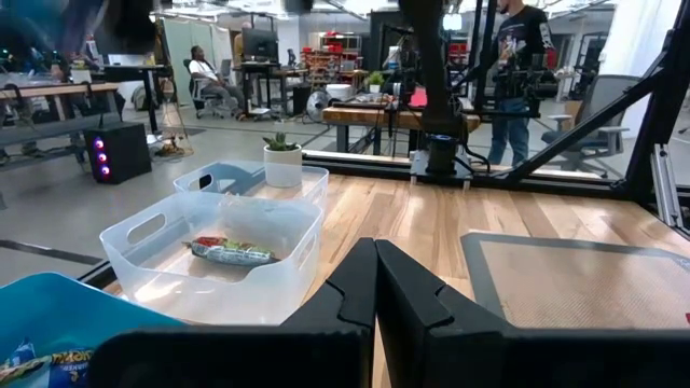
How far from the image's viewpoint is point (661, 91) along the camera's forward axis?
583mm

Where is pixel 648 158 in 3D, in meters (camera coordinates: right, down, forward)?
(0.539, -0.069, 0.619)

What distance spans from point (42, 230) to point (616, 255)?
2826 millimetres

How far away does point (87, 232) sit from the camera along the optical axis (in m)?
2.14

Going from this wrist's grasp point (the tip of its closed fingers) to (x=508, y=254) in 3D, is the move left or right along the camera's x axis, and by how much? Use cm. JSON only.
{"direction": "right", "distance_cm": 21.0}

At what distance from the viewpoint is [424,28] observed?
540 mm

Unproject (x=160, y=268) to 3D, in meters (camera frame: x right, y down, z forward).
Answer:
(-0.229, 0.087, 0.422)

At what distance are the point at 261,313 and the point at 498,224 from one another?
0.40 m

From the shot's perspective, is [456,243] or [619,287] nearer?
[619,287]

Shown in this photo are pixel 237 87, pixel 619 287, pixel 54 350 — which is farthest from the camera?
pixel 237 87

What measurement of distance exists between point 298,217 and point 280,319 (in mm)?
139

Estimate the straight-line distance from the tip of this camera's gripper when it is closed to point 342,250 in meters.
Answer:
0.38

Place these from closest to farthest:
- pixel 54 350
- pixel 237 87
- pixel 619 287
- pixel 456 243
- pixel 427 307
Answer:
pixel 427 307 → pixel 54 350 → pixel 619 287 → pixel 456 243 → pixel 237 87

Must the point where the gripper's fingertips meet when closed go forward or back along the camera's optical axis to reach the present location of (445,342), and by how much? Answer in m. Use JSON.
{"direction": "back", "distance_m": 0.058}

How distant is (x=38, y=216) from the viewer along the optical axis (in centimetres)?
234.9

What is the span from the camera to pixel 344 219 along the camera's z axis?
0.58 metres

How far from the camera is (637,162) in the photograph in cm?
62.9

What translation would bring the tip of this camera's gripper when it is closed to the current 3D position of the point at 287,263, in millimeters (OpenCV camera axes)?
(-67, 43, 217)

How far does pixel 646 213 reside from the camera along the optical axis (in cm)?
60.1

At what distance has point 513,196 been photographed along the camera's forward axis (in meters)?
0.68

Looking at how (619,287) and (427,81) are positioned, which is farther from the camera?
(427,81)

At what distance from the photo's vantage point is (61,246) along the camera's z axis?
77.75 inches

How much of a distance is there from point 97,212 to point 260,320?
2614 millimetres

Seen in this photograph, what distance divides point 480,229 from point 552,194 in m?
0.25

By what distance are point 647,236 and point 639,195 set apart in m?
0.16

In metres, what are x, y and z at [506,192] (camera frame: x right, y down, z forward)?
(0.319, -0.010, 0.701)

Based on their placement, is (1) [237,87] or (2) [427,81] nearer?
(2) [427,81]
